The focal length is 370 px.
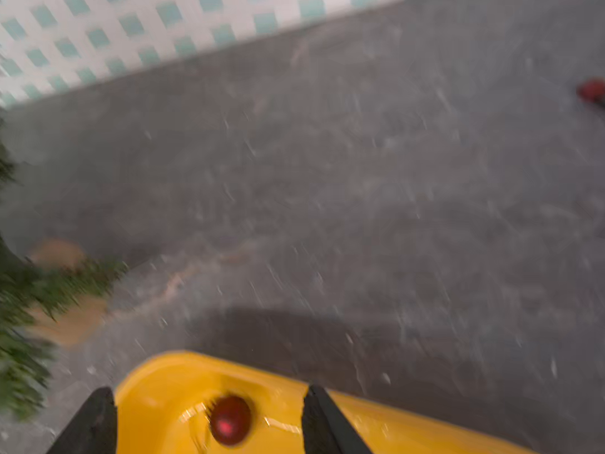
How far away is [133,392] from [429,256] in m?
0.219

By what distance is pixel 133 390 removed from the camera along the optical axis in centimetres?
21.8

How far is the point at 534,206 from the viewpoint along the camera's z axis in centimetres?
30.1

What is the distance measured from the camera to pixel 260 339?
285mm

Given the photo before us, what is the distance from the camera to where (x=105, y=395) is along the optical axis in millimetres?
76

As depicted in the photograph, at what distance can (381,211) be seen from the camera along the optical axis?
318 mm

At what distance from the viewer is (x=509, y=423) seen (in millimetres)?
245

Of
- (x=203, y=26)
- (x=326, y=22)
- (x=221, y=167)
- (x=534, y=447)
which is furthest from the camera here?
(x=203, y=26)

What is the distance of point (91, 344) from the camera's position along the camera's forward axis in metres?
0.304

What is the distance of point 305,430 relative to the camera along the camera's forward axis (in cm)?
9.8

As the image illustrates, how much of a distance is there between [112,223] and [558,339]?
0.364 metres

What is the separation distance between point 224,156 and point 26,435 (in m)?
0.293

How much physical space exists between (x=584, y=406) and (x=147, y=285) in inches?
11.70

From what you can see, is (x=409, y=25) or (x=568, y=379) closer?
(x=568, y=379)

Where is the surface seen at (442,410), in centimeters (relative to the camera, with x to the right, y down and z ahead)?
(7.7, 9.9, 25.1)

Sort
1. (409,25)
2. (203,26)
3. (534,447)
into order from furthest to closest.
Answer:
(203,26) → (409,25) → (534,447)

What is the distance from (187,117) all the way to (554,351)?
366 millimetres

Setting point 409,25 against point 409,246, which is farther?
point 409,25

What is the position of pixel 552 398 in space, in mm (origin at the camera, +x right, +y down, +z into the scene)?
(130, 86, 248)

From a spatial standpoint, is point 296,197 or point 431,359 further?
point 296,197

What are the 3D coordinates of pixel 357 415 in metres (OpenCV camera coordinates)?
(0.025, 0.089, 0.207)

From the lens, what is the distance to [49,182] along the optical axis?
0.415m

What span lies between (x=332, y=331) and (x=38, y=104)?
21.69 inches
